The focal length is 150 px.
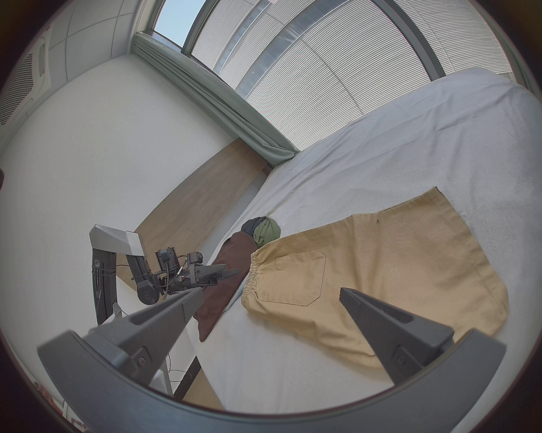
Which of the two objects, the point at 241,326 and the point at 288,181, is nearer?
the point at 241,326

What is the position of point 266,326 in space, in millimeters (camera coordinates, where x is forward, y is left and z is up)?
(275, 9, -240)

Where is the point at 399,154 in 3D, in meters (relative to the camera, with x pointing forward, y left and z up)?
(0.308, -0.367, 0.176)

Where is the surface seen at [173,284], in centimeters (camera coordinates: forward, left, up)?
(29.9, 23.6, -16.4)

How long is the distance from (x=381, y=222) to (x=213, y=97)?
1.497 meters

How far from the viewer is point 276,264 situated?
36.4 cm

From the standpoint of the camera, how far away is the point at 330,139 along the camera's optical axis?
848 millimetres

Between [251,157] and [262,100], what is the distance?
0.521 meters

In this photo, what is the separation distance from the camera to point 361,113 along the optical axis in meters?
0.840

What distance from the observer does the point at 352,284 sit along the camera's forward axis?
20.2cm

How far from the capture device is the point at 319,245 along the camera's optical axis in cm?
30.3

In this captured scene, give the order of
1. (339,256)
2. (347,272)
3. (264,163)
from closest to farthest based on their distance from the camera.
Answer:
(347,272)
(339,256)
(264,163)

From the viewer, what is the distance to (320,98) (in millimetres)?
882

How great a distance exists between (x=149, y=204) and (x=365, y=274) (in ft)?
3.665

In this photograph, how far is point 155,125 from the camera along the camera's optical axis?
892 mm

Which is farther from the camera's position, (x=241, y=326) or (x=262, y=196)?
(x=262, y=196)

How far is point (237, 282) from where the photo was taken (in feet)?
1.466

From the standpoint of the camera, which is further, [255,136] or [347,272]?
[255,136]

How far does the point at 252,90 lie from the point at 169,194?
3.479 ft

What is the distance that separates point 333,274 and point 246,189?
109.4 cm

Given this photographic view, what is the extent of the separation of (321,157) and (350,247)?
0.631 m

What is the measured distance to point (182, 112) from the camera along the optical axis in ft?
3.469

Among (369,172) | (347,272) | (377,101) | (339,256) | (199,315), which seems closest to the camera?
(347,272)
